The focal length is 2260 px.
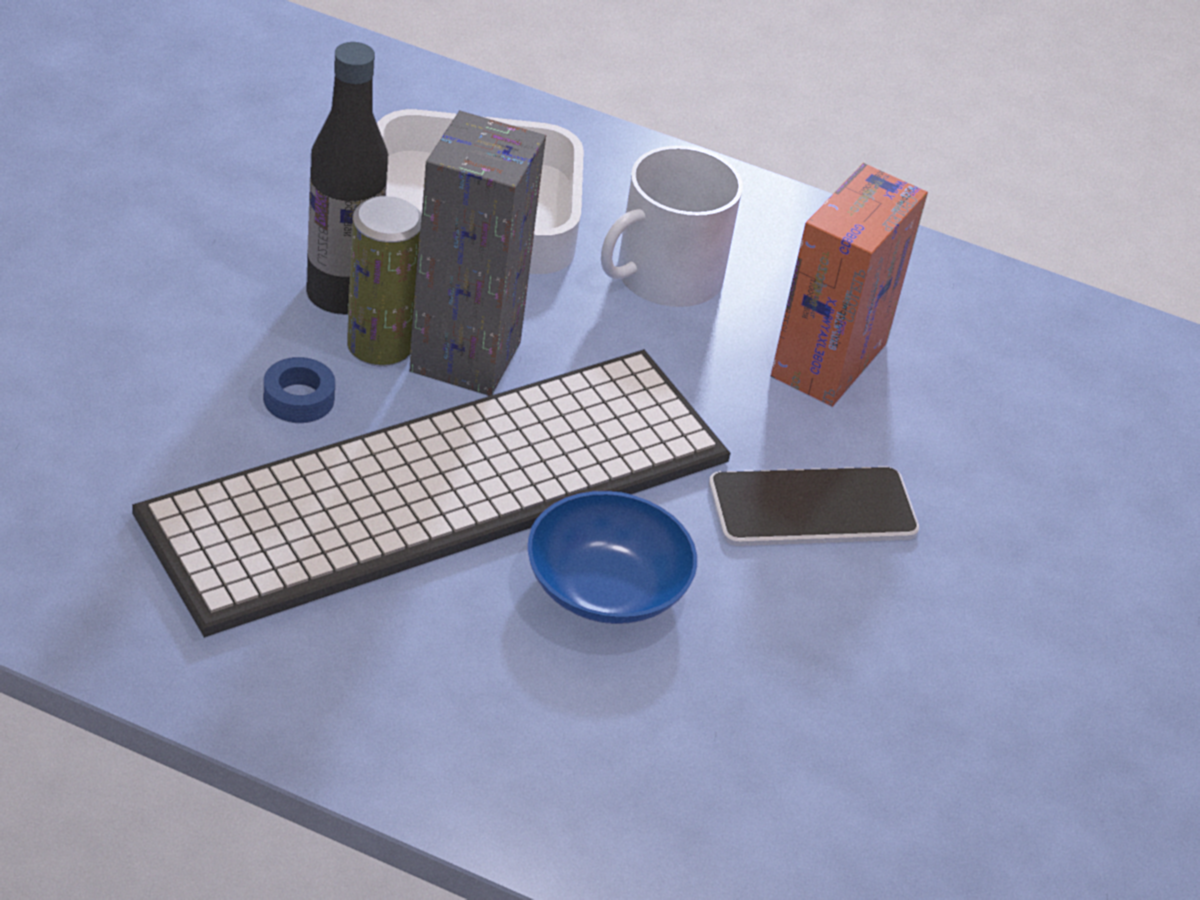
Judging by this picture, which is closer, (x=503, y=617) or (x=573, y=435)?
(x=503, y=617)

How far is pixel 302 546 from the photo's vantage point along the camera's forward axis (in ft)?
5.28

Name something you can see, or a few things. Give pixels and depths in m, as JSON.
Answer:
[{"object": "bottle", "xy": [343, 176], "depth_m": 1.723}, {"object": "bowl", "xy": [612, 556], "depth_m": 1.655}]

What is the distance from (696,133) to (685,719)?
1972mm

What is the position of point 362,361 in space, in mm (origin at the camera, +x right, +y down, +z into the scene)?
(-186, -69, 1775)

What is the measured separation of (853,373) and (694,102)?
67.76 inches

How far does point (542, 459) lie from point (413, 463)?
0.10 meters

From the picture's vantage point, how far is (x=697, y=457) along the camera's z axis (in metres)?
1.73

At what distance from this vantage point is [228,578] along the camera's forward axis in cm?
157.9

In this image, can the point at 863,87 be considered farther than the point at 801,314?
Yes

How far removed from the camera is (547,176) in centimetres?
197.7

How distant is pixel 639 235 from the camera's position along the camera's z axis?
1.84 m

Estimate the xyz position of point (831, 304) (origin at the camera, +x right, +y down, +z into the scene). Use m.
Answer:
(0.179, -0.112, 1.747)

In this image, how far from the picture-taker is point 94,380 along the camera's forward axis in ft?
5.68

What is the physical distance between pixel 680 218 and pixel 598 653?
1.315 feet

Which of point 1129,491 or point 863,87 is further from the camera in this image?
point 863,87

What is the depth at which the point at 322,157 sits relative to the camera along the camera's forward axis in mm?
1725

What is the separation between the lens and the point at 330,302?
181.1cm
